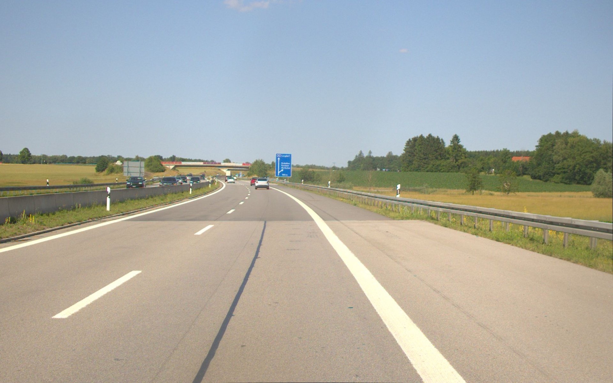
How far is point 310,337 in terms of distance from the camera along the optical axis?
10.6m

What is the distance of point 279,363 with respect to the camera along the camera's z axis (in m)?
9.10

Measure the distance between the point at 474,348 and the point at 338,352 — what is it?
1.30 m

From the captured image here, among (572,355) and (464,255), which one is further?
(464,255)

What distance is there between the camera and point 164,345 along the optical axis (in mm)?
10138

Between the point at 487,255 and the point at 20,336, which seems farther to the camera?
the point at 487,255

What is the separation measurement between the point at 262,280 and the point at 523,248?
9.17 meters

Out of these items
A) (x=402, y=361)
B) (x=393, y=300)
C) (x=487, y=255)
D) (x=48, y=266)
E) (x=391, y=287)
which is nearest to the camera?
(x=402, y=361)

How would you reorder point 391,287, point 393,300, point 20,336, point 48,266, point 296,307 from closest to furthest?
1. point 20,336
2. point 296,307
3. point 393,300
4. point 391,287
5. point 48,266

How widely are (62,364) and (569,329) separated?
5.23m

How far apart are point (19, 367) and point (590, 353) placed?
4935 mm

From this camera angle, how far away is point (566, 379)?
8455 millimetres

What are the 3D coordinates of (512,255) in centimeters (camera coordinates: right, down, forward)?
(416, 135, 2187)

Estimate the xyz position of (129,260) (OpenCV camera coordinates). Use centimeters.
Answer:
(-326, 135, 2038)

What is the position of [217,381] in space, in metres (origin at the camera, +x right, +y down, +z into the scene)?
(-0.66, 1.46, 8.26)

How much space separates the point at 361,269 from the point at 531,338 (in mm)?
8011

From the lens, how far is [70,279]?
16762 millimetres

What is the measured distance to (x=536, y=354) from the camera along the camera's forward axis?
9668mm

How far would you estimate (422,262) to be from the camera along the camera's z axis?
20034 mm

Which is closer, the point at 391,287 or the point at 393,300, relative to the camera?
the point at 393,300

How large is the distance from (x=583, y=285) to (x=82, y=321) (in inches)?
303

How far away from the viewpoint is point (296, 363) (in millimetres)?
9151

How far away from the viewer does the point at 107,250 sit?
23602 millimetres
